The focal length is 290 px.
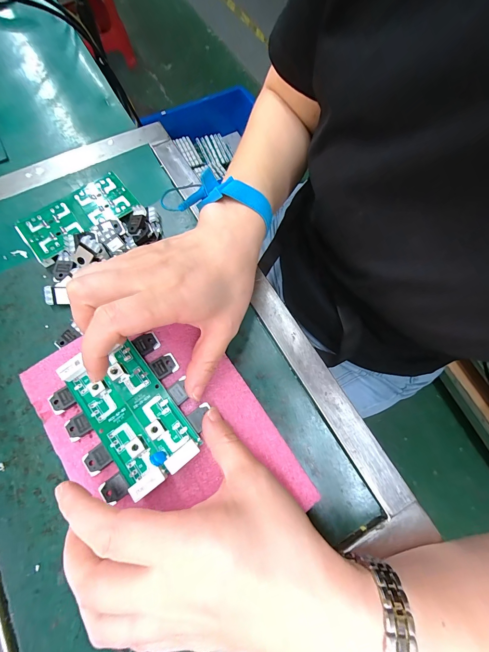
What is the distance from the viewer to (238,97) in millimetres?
1211

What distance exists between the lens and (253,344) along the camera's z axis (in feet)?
0.807

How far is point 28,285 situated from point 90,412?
14.3 cm

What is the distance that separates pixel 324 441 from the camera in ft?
0.717

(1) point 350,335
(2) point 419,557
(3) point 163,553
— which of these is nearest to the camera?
(3) point 163,553

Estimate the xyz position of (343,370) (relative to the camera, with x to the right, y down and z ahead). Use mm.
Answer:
(147, 65, 423)

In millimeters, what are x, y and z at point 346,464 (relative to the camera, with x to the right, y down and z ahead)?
(76, 103, 213)

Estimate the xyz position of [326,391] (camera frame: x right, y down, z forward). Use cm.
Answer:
(6.5, 5.2, 22.8)

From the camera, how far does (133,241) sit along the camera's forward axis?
0.889 feet

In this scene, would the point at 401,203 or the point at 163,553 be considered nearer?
the point at 163,553

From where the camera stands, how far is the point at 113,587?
13.6cm

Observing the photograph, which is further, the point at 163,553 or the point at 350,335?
the point at 350,335

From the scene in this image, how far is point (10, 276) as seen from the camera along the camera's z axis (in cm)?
26.1

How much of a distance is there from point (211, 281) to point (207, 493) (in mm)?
143

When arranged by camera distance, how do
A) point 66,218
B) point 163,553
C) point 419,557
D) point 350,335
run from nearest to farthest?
point 163,553 → point 419,557 → point 66,218 → point 350,335

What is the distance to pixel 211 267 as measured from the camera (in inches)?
7.53

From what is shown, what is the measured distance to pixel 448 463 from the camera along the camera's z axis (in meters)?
0.923

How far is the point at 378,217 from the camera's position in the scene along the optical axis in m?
0.199

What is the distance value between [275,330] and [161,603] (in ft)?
0.593

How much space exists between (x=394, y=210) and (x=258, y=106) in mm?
203

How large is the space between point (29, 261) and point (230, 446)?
0.825 feet

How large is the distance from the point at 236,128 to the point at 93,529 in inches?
60.08

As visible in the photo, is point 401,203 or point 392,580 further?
point 401,203
